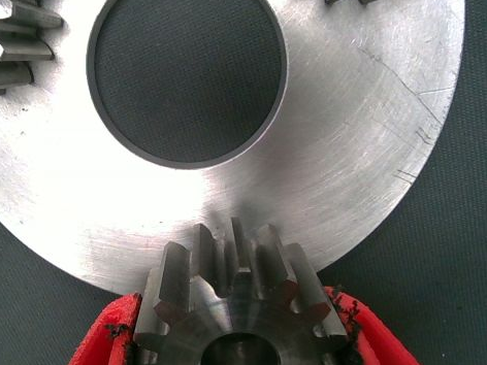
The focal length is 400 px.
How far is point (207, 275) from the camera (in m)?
0.077
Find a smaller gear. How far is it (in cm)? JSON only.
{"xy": [239, 329], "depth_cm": 7.4}
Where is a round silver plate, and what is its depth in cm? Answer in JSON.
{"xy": [345, 145], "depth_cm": 10.6}
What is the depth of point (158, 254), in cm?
11.7
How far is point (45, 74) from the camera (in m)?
0.100
